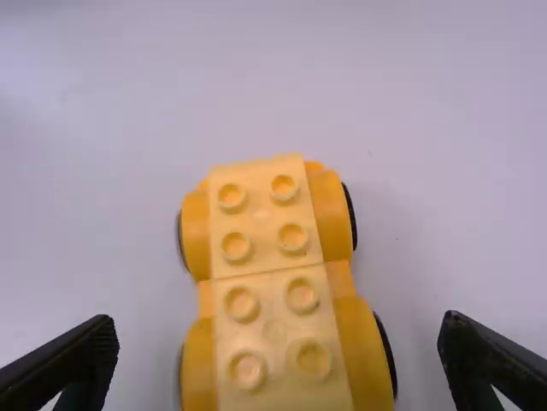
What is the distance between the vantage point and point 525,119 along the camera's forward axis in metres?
0.150

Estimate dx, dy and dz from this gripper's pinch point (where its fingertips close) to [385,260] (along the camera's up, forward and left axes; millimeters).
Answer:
(15, 32, -41)

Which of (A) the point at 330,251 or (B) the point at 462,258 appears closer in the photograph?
(A) the point at 330,251

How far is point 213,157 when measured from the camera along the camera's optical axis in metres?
0.157

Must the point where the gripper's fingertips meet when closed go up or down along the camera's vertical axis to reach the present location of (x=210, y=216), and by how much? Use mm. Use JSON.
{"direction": "up", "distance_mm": 33}

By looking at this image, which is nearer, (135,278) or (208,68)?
(135,278)

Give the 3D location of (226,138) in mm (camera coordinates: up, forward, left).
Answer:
(34, 162, 23)

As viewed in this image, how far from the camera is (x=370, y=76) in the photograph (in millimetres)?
172

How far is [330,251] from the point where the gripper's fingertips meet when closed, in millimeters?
29

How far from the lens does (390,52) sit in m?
0.179

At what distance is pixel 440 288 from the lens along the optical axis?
120 millimetres

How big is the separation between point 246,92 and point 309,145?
4.8 cm

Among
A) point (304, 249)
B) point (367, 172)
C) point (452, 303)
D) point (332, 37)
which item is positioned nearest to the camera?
point (304, 249)

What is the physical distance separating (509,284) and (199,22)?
21.3cm

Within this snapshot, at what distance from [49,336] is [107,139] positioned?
9.4cm

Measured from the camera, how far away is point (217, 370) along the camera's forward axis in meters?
0.080

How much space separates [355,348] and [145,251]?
0.093m

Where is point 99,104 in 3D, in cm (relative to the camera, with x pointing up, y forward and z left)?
(5.8, 18.2, 9.6)

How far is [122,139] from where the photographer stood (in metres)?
0.168

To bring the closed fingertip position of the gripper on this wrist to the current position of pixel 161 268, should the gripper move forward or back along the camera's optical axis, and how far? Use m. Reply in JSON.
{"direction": "forward", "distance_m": 0.039}

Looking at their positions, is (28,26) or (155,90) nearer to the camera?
(155,90)

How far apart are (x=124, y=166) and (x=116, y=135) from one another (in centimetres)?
2.1

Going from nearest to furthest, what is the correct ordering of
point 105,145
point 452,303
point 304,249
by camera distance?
point 304,249 → point 452,303 → point 105,145

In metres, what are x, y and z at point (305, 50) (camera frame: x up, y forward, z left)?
(0.089, 0.186, -0.017)

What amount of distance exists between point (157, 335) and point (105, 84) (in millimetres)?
145

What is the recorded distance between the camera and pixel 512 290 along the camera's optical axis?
0.385 ft

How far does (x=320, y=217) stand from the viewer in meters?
0.102
